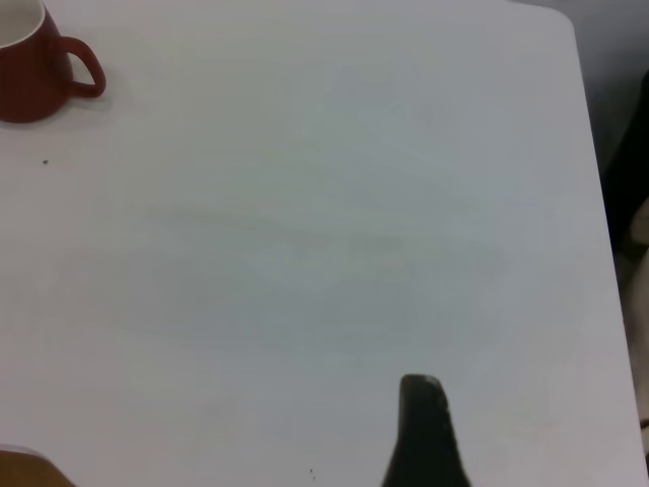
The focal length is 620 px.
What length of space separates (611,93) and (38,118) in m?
0.67

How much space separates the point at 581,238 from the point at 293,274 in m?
0.25

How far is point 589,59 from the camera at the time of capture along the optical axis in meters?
0.75

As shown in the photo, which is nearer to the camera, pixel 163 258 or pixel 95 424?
pixel 95 424

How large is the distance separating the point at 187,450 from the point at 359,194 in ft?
0.81

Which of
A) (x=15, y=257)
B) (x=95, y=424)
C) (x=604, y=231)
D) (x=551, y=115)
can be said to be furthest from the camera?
(x=551, y=115)

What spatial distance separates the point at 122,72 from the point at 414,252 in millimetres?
314

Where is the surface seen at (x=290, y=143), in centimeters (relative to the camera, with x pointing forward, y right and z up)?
(54.9, -2.5, 9.4)

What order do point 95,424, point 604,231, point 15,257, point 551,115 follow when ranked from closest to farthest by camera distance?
point 95,424
point 15,257
point 604,231
point 551,115

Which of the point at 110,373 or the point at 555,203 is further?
the point at 555,203

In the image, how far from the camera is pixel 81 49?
488 mm

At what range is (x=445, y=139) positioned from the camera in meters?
0.57

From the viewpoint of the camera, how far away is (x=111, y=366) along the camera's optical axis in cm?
43.3

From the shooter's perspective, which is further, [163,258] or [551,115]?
[551,115]

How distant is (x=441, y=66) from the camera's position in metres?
0.61

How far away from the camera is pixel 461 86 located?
1.980 ft

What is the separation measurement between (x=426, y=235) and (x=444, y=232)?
0.63 inches

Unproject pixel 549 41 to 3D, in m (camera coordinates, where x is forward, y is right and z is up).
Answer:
(0.648, 0.239, 0.216)

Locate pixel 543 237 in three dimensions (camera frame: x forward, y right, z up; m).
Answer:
(0.522, 0.188, 0.009)

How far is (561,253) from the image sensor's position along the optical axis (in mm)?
516

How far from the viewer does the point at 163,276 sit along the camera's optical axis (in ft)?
1.55

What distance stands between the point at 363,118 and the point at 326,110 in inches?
1.40

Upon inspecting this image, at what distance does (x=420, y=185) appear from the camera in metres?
0.54
